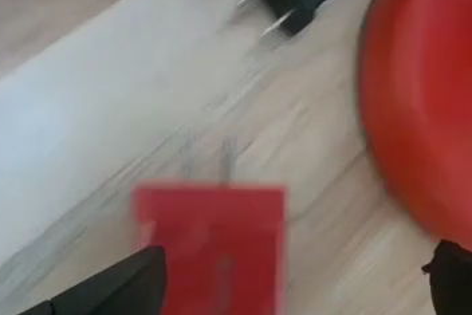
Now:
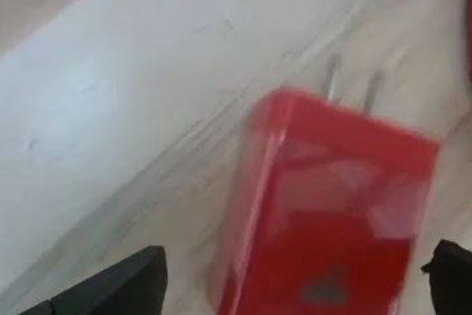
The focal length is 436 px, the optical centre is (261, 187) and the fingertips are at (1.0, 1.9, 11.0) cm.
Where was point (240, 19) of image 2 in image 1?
[170, 77]
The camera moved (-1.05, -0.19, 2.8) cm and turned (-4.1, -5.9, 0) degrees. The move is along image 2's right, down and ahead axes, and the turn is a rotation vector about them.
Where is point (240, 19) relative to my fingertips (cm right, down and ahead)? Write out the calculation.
In image 1: (170, 77)
Lens distortion: small
With the camera's turn undone = (170, 77) rotated by (4.1, 5.9, 0) degrees = (215, 45)
Parallax in y = 45 - 19 = 26 px
Pixels from centre = 45 - 187 = -142 px
Depth = (focal length * move down - pixels from centre * move ahead) / parallax = (436 * (-0.19) - (-142) * 2.8) / 26 = (-82.84 - (-397.6)) / 26 = 314.76 / 26 = 12.1 cm
Right of the camera = (x - centre x) * depth / focal length = (240 - 261) * 12.1 / 436 = -0.6 cm
Down from the camera = (y - centre y) * depth / focal length = (19 - 187) * 12.1 / 436 = -4.7 cm
From the fingertips = (right, down, depth) - fingertips = (-0.6, -4.7, 12.1) - (1.0, 1.9, 11.0) = (-1.6, -6.6, 1.1) cm
Between the fingers? no
